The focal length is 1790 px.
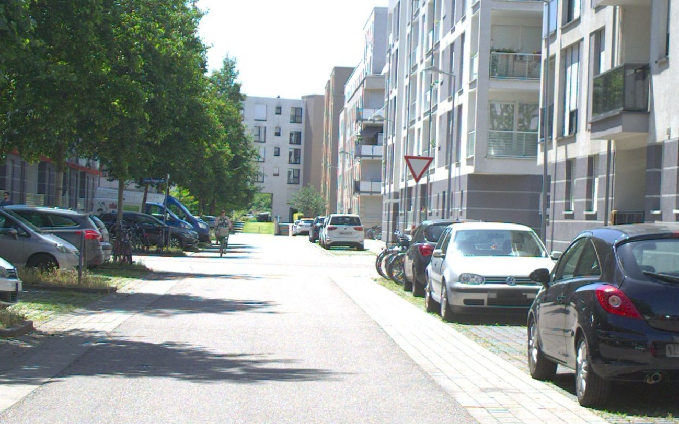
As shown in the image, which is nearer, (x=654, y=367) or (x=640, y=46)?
(x=654, y=367)

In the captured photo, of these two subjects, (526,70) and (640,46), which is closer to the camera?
(640,46)

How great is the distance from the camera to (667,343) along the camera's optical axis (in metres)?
13.9

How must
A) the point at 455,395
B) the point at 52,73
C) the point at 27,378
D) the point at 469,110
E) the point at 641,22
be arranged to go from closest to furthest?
1. the point at 455,395
2. the point at 27,378
3. the point at 52,73
4. the point at 641,22
5. the point at 469,110

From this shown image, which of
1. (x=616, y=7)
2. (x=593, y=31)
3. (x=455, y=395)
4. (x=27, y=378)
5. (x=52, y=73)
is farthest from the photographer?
(x=593, y=31)

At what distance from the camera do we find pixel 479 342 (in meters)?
21.4

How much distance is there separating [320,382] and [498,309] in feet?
31.0

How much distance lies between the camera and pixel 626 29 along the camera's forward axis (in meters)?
39.2

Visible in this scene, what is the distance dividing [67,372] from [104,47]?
18003mm

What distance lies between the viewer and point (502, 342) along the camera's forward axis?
21.3 metres

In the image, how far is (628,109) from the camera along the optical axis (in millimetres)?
35887

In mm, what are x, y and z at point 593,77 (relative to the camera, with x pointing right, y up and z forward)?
(6207, 3273, 44066)

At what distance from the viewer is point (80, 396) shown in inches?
568

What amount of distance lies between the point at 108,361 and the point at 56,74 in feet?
47.9

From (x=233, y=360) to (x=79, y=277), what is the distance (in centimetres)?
1576

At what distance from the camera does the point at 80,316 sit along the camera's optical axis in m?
25.3

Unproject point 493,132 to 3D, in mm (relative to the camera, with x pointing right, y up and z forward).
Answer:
(5492, 2811, 64218)

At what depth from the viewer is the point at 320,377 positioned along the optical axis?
16.6 m

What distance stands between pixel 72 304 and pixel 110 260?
37.3 ft

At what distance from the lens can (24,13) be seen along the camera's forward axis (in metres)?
21.5

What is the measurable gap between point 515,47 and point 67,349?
46524mm

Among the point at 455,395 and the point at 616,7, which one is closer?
the point at 455,395

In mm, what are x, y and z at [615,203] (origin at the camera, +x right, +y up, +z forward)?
(6109, 182, 39776)
